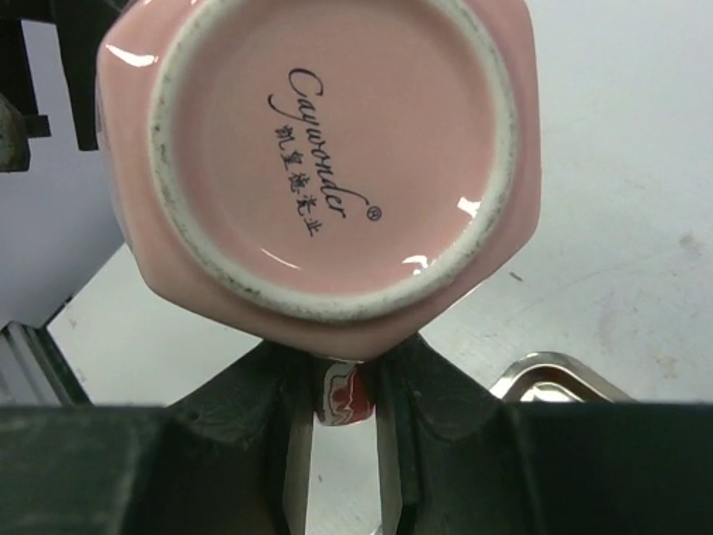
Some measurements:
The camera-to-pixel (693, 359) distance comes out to 378 millimeters.
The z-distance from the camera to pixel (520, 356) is 423 millimeters.
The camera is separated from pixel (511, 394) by 409 millimeters.
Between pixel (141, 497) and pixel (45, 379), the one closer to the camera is pixel (141, 497).
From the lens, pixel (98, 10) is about 197 millimeters away.
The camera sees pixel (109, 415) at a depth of 34 millimeters.
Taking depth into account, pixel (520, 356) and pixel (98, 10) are 353 millimeters apart.
